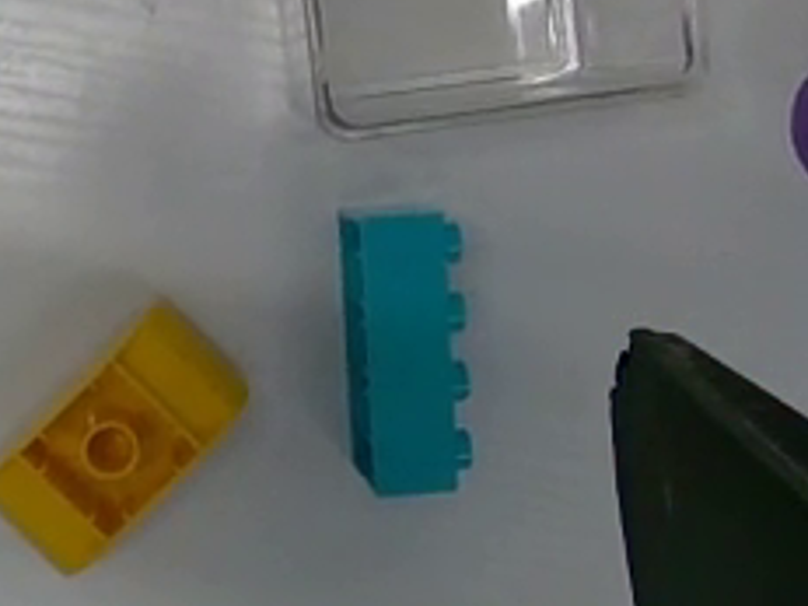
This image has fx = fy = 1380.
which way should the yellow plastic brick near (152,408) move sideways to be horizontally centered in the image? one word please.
Right.

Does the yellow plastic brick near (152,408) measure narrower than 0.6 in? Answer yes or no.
No.

